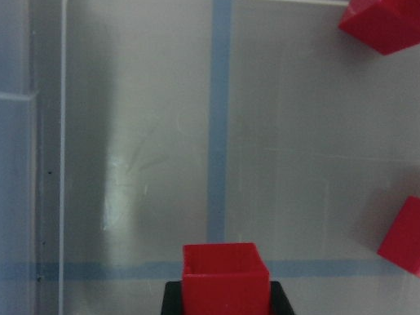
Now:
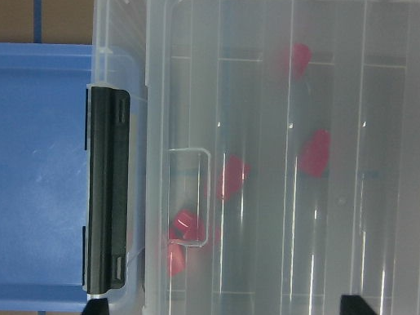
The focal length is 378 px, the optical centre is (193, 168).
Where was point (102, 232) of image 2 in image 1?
out of view
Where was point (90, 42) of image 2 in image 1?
out of view
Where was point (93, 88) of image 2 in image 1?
out of view
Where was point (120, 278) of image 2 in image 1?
out of view
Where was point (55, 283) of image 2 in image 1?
out of view
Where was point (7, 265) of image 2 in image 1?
out of view
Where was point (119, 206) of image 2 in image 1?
out of view
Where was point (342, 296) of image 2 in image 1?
on the gripper
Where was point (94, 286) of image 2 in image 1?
out of view
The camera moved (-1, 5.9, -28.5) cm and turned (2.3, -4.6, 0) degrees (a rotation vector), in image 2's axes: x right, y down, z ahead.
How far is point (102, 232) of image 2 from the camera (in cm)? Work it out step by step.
Same point in image 1: out of view, so can't triangulate
Depth by eye ≈ 32.1 cm
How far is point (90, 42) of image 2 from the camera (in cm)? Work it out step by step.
Same point in image 1: out of view, so can't triangulate
Depth by eye ≈ 47.9 cm
